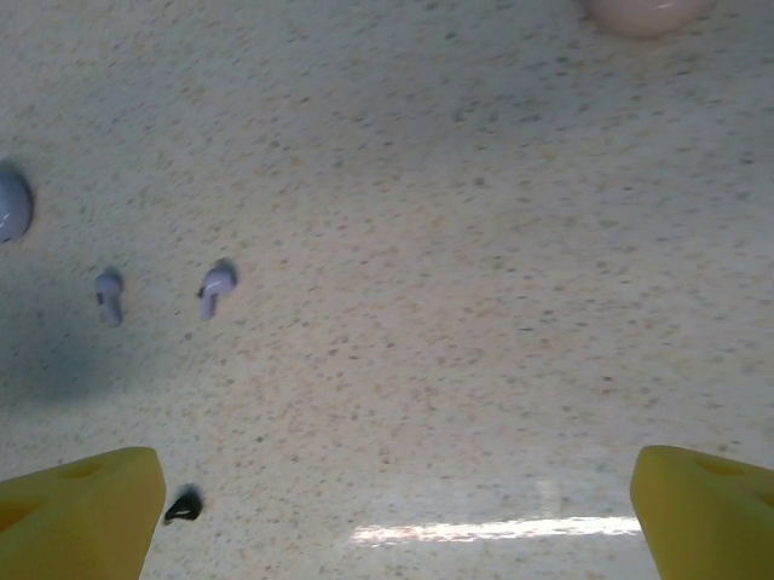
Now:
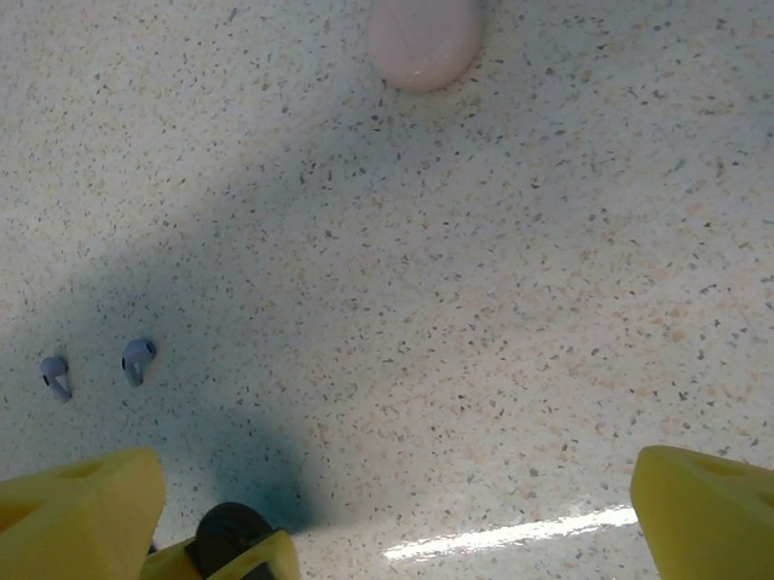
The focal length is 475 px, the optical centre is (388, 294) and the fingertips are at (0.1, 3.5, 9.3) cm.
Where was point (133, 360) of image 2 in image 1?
[212, 292]
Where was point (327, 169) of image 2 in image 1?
[491, 110]
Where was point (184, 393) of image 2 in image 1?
[264, 334]
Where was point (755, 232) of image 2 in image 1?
out of view
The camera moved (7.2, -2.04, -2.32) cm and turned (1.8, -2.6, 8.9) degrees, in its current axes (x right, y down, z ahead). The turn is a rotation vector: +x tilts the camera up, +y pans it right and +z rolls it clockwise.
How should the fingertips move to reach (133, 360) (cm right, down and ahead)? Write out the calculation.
In image 1: (212, 292)
Lens distortion: small
Corrected for the turn = (212, 292) rotated by (-1.8, 2.6, -8.9) degrees = (239, 332)
Parallax in x = 239 - 133 = 106 px
Pixels from centre = 239 - 388 = -149 px
Depth = (focal length * move right - pixels from centre * move ahead) / parallax = (475 * 7.2 - (-149) * (-2.32)) / 106 = (3420 - 345.68) / 106 = 3074.32 / 106 = 29.0 cm
Right of the camera = (x - centre x) * depth / focal length = (133 - 388) * 29.0 / 475 = -15.6 cm
Down from the camera = (y - centre y) * depth / focal length = (360 - 294) * 29.0 / 475 = 4.0 cm
Offset = (right, down, depth) - fingertips = (-15.6, 4.0, 29.0) - (0.1, 3.5, 9.3) = (-15.7, 0.5, 19.7) cm
Is that point where the fingertips would close? no
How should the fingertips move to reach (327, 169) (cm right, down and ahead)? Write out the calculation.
In image 1: (491, 110)
Lens distortion: small
Corrected for the turn = (491, 110) rotated by (-1.8, 2.6, -8.9) degrees = (484, 110)
Parallax in x = 484 - 327 = 157 px
Pixels from centre = 484 - 388 = 96 px
Depth = (focal length * move right - pixels from centre * move ahead) / parallax = (475 * 7.2 - 96 * (-2.32)) / 157 = (3420 - (-222.72)) / 157 = 3642.72 / 157 = 23.2 cm
Right of the camera = (x - centre x) * depth / focal length = (327 - 388) * 23.2 / 475 = -3.0 cm
Down from the camera = (y - centre y) * depth / focal length = (169 - 294) * 23.2 / 475 = -6.1 cm
Offset = (right, down, depth) - fingertips = (-3.0, -6.1, 23.2) - (0.1, 3.5, 9.3) = (-3.1, -9.6, 13.9) cm
Is that point where the fingertips would close? no
